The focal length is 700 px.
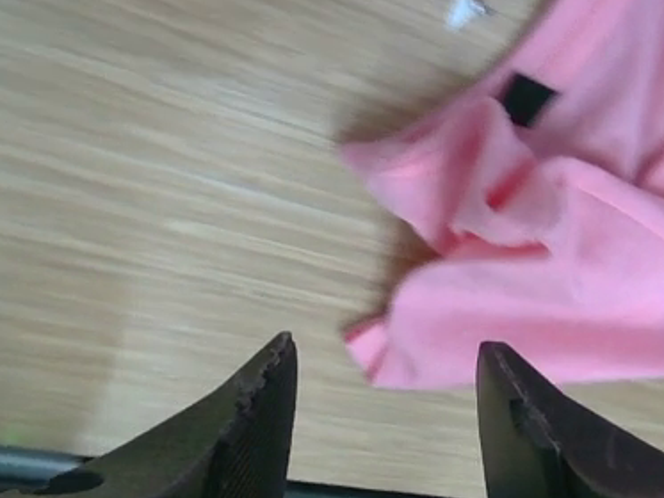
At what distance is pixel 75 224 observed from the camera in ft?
0.80

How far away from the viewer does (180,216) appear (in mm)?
247

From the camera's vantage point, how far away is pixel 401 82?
0.23 metres

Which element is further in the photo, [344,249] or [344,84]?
[344,249]

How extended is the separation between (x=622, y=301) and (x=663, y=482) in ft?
0.80

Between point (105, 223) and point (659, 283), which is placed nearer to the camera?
point (105, 223)

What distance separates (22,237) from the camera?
0.24 meters

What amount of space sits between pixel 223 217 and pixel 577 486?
0.20 m

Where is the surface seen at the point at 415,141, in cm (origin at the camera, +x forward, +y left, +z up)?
(23.5, -2.9, 3.6)

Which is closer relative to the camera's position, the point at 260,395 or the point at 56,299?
the point at 260,395

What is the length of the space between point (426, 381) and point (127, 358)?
0.12m

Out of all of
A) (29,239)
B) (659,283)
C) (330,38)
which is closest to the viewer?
(330,38)

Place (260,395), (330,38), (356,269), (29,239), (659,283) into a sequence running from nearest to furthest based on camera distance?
(260,395) → (330,38) → (29,239) → (356,269) → (659,283)

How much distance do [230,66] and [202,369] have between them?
12.4 cm

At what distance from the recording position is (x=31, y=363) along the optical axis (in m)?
0.27

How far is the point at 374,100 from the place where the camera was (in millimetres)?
234

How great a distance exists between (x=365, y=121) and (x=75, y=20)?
0.09 m

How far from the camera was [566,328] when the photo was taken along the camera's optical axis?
293 millimetres

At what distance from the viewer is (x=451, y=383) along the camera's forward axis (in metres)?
0.29

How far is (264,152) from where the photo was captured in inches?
9.40

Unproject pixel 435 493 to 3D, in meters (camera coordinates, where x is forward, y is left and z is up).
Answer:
(0.349, -0.053, -0.125)

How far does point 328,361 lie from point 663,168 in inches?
6.12

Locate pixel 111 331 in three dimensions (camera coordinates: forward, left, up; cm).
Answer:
(26.9, 8.2, -3.1)
